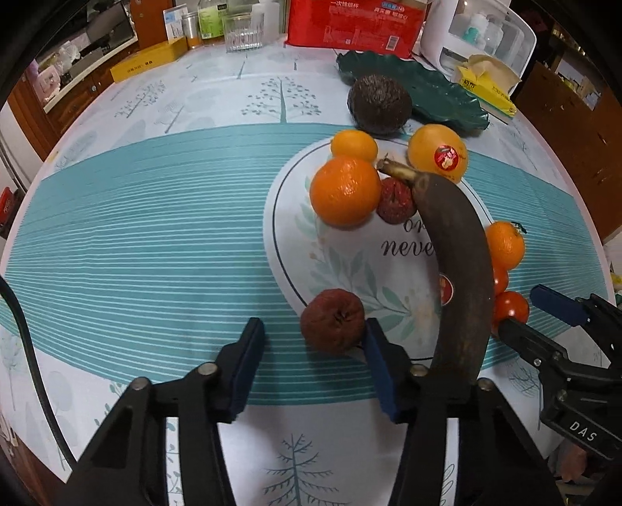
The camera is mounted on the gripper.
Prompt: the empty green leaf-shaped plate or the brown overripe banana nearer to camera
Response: the brown overripe banana

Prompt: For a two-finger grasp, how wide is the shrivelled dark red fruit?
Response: 1.2 in

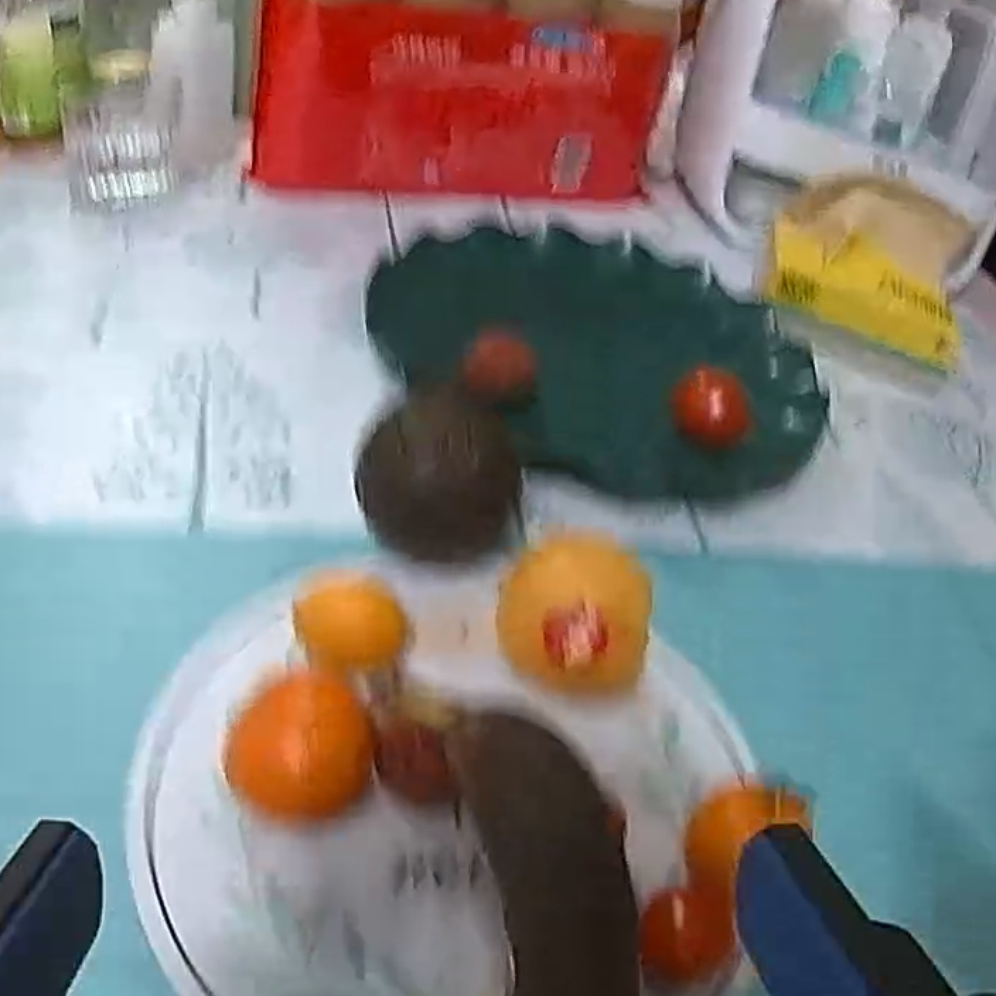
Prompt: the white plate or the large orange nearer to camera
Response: the white plate

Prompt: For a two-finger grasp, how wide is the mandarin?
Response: 1.7 in

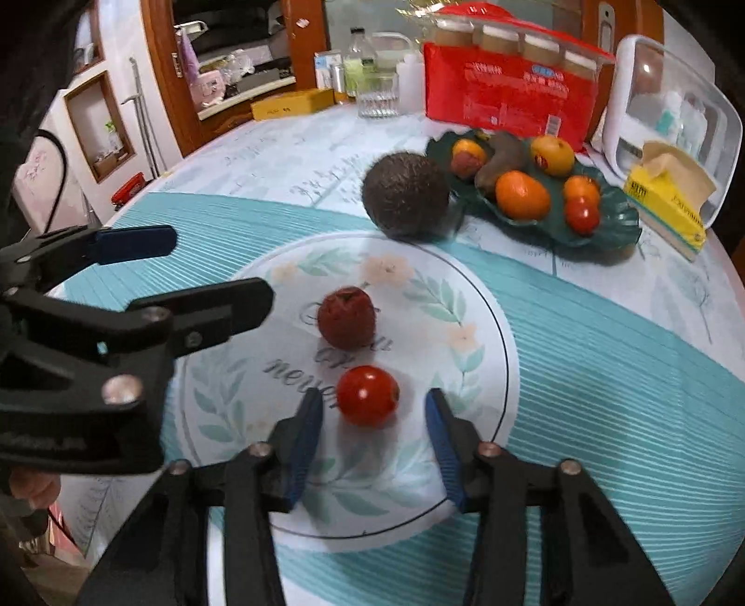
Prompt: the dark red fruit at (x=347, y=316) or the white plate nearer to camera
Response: the dark red fruit

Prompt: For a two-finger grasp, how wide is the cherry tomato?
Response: 1.1 in

